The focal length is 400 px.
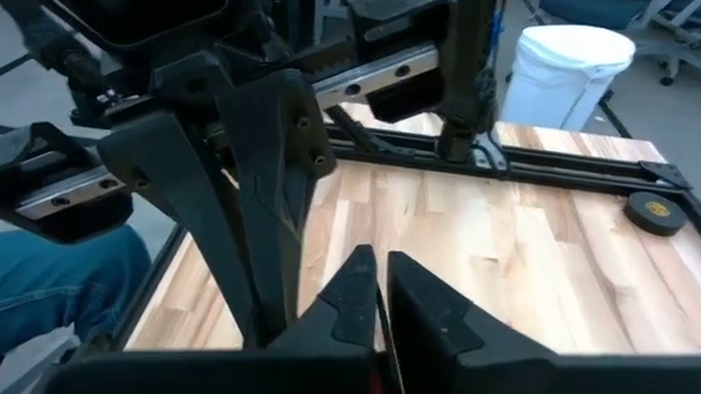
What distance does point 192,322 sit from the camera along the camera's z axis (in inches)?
16.82

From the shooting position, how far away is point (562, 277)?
51.8 cm

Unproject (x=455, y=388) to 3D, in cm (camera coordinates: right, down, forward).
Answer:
(1.5, 2.8, 5.9)

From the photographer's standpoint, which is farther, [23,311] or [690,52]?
[690,52]

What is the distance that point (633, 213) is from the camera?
0.608 meters

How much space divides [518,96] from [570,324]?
1.499m

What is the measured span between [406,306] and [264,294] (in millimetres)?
51

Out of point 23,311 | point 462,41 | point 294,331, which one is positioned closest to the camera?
point 294,331

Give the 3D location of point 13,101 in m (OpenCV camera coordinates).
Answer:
(-1.725, -0.487, 2.016)

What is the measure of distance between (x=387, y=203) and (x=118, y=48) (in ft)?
1.602

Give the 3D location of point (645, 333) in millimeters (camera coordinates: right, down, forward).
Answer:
(340, 157, 466)

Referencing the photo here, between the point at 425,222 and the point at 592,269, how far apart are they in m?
0.224

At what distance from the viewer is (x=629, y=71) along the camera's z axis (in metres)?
3.025

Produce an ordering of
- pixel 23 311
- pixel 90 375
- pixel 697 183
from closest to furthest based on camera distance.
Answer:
pixel 90 375 → pixel 23 311 → pixel 697 183

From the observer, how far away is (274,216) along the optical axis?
12.0cm

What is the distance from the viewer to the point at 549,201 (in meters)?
0.628

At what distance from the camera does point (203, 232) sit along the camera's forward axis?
11.7cm

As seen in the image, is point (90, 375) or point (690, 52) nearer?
point (90, 375)

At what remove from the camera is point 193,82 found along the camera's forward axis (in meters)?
0.126

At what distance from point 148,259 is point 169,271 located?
20.4cm

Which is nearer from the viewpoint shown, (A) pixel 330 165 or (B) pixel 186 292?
(A) pixel 330 165

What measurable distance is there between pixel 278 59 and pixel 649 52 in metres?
3.824

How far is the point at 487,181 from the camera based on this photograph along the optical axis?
0.651m
